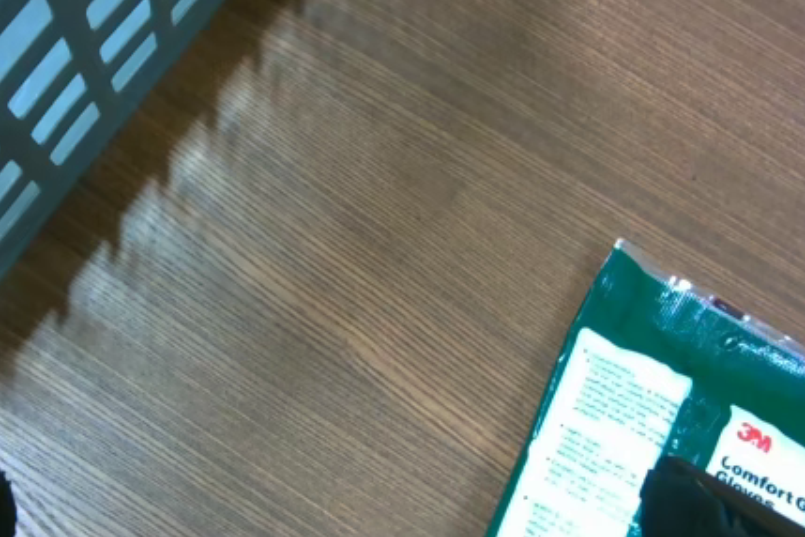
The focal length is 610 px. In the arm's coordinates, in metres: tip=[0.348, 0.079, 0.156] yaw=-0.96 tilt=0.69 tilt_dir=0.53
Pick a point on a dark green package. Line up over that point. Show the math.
Dark green package: at (682, 382)
Going straight down, the gripper lands at: (302, 448)
Gap right in the image ≈ 0.166 m
Gap up in the image ≈ 0.030 m
Image right, in the arm's axes = (cos(yaw), sin(yaw)) = (cos(-0.96), sin(-0.96)) = (0.574, -0.819)
Image up, in the arm's axes = (-sin(yaw), cos(yaw)) = (0.819, 0.574)
Move = gap right × image right + gap up × image up = 0.166 × (0.574, -0.819) + 0.030 × (0.819, 0.574) = (0.120, -0.119) m
Target = tip + move = (0.348, 0.079) + (0.120, -0.119) = (0.468, -0.040) m
Length of the move = √(0.120² + (-0.119)²) = 0.169 m
Lined up before moving (within 0.02 m)? 0.169 ≥ 0.02, so no
